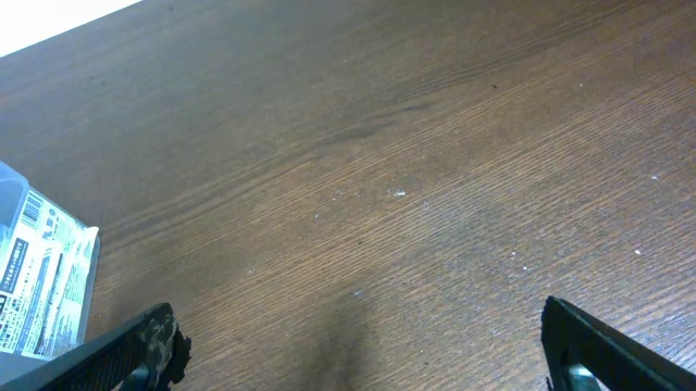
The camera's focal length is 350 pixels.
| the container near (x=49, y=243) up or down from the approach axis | down |
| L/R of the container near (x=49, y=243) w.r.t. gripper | left |
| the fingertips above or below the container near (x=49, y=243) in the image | below |
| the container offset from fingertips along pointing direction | 4.0 in |
